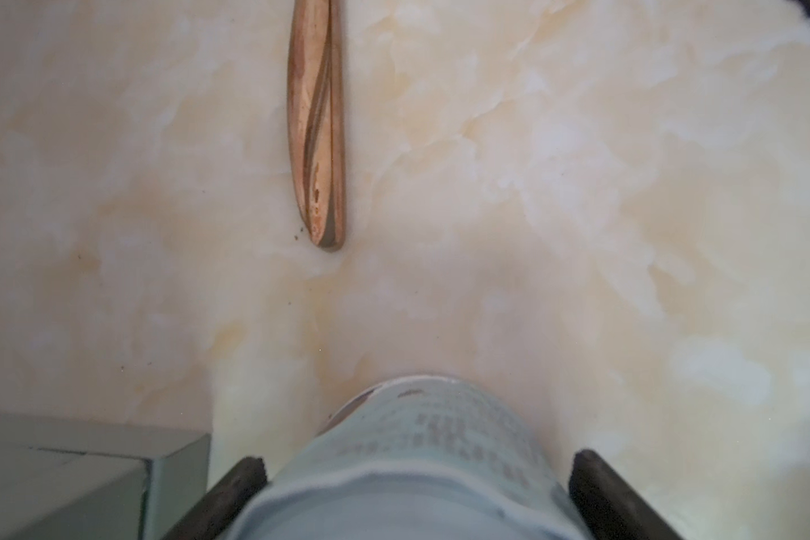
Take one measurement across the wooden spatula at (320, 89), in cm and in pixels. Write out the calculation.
True span ≈ 1.8 cm
Opposite edges: (287, 91), (342, 89)
Span in pixels = sqrt((342 - 287)^2 + (91 - 89)^2) = 55 px
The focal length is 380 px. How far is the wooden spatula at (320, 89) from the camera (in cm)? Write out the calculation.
Depth = focal length * true span / span in pixels = 380 * 1.8 / 55 = 12.4 cm
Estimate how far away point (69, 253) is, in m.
0.131
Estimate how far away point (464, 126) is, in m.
0.120
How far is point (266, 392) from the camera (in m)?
0.117
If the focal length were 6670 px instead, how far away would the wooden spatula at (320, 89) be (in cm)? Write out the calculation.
Depth = focal length * true span / span in pixels = 6670 * 1.8 / 55 = 218.3 cm
